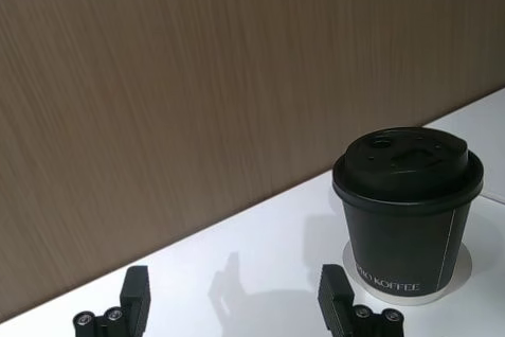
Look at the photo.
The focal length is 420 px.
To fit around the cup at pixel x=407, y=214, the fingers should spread 8.2 centimeters.
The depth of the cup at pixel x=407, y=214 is 22.2 centimeters.
